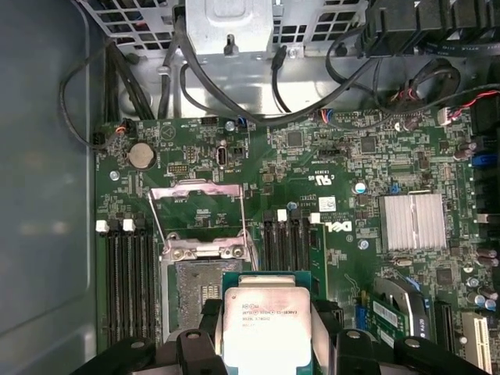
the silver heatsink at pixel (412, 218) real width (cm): 4.5
